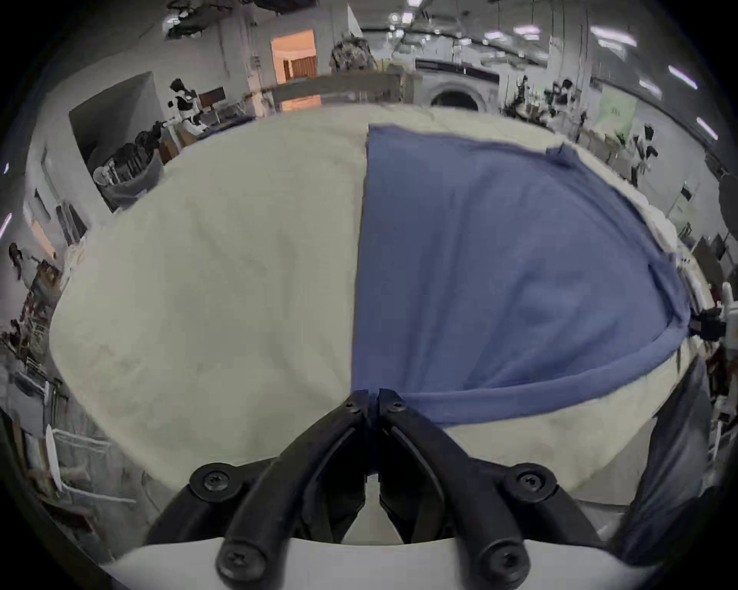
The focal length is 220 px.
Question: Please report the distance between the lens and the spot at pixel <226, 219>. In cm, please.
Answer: 20.6cm

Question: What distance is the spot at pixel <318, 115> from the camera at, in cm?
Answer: 50.7cm

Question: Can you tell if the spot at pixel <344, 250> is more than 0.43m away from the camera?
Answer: nope

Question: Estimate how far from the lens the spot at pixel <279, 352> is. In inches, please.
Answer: 5.5in

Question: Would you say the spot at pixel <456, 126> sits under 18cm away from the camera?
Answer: nope

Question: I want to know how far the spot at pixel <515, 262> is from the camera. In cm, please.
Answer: 17.5cm

